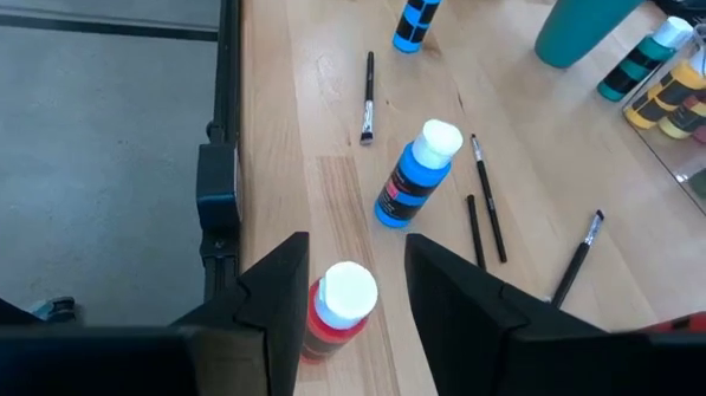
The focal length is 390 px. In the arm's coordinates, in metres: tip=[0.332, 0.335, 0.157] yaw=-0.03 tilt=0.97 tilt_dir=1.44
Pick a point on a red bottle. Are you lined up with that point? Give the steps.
Red bottle: at (336, 311)
Spot straight below the gripper: (321, 331)
Offset right in the image ≈ 0.005 m
Offset up in the image ≈ 0.004 m
Image right, in the arm's axes = (cos(yaw), sin(yaw)) = (cos(-0.03), sin(-0.03)) = (1.000, -0.030)
Image up, in the arm's axes = (-sin(yaw), cos(yaw)) = (0.030, 1.000)
Move = offset right * image right + offset up * image up = 0.005 * (1.000, -0.030) + 0.004 * (0.030, 1.000) = (0.005, 0.004) m
Goal = tip + move = (0.332, 0.335) + (0.005, 0.004) = (0.337, 0.339) m
Distance to move = sqrt(0.005^2 + 0.004^2) = 0.006 m
Lined up (within 0.02 m)? 0.006 < 0.02, so yes
